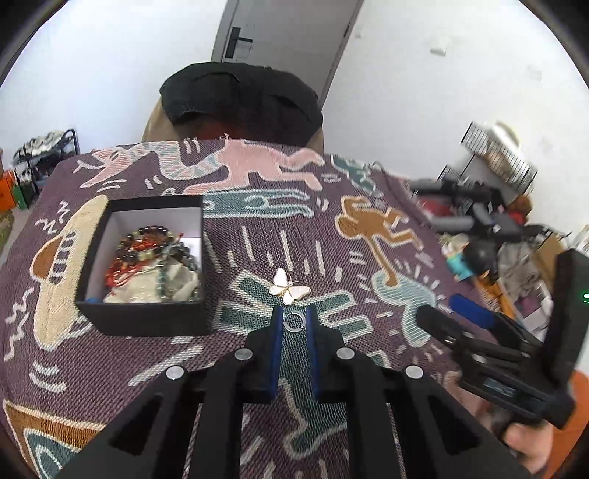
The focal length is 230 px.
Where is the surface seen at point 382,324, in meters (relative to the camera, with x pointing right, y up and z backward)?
(0.099, -0.082, -0.234)

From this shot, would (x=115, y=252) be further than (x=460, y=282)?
No

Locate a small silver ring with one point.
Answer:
(293, 322)

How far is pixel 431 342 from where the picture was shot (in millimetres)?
231

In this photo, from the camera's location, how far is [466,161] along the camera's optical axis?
0.646 meters

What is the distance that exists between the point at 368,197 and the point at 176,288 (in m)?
0.376

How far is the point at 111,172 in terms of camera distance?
0.271 m

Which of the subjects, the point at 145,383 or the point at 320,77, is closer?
the point at 145,383

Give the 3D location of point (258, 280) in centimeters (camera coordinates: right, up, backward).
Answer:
(-3.6, -2.8, -22.9)

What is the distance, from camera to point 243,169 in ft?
1.185

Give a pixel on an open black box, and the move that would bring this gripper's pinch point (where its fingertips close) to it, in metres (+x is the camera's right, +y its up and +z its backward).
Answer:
(147, 317), offset (-0.103, -0.011, 0.000)

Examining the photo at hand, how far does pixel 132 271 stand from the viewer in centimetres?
15.2

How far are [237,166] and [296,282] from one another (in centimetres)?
23.8

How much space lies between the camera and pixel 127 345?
143mm

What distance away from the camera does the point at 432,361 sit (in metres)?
0.210

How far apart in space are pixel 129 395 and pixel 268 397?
15.0 cm

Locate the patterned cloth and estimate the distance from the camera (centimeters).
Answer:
(368,236), 33.3 centimeters

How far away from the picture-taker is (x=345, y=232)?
322mm

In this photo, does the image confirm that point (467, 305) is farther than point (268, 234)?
No

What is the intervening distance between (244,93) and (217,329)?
58.5 cm
